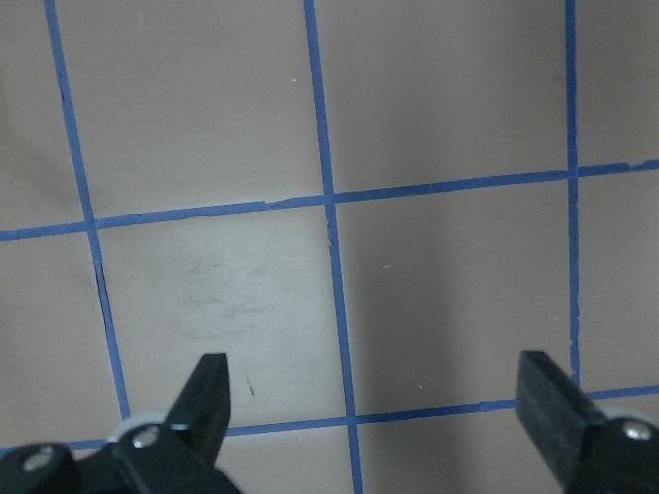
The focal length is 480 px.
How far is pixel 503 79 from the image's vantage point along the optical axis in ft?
1.500

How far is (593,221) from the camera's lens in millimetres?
480

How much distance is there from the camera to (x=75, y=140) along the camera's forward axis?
466 millimetres

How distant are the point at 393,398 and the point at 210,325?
0.207 metres

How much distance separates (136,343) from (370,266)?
0.255 m

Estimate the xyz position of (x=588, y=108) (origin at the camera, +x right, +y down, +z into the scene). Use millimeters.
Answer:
(241, -132, 462)

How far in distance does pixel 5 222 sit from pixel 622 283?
0.625 metres

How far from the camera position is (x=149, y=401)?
511 millimetres

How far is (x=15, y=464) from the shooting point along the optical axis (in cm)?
9.0

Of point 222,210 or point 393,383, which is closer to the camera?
point 222,210

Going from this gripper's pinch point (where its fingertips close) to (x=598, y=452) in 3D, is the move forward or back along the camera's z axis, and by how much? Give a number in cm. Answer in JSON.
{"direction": "back", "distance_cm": 6.6}

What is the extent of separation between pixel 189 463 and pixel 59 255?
0.473m

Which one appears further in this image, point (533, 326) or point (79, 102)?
point (533, 326)

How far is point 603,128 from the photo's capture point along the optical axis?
0.465m

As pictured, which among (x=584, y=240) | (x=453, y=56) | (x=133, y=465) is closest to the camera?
(x=133, y=465)

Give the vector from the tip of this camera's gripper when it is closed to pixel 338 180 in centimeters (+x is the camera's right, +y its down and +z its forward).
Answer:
(-1.1, -10.2, 31.4)

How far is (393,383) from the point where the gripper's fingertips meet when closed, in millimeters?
368

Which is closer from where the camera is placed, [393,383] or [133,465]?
[133,465]

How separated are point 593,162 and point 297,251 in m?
0.304

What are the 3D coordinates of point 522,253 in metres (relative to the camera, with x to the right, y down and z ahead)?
(0.186, 0.008, 0.485)

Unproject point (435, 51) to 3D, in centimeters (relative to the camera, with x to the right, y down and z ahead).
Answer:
(9.1, -18.2, 45.3)

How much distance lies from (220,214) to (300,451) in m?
0.268

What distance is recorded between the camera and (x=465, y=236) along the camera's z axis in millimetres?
482

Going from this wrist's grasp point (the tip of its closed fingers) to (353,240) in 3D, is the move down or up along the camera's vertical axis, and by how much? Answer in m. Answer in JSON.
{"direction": "up", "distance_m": 0.044}

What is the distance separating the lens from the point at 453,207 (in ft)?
1.566

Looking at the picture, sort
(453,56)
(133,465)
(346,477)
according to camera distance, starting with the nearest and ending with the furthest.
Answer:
1. (133,465)
2. (453,56)
3. (346,477)

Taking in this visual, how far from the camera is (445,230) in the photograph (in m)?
0.481
